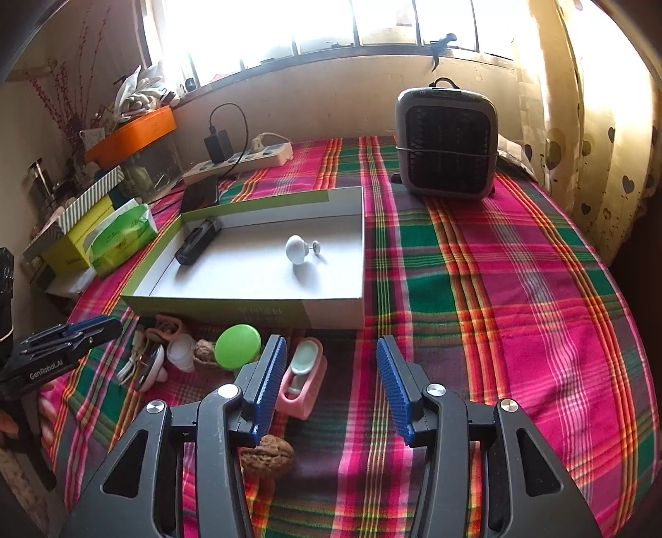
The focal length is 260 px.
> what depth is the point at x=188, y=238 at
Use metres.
0.268
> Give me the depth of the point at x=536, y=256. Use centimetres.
19.0
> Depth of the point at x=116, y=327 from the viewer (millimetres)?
168
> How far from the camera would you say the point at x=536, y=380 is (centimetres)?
11.9
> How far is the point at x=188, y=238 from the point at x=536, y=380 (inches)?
14.2
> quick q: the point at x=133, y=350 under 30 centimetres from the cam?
yes
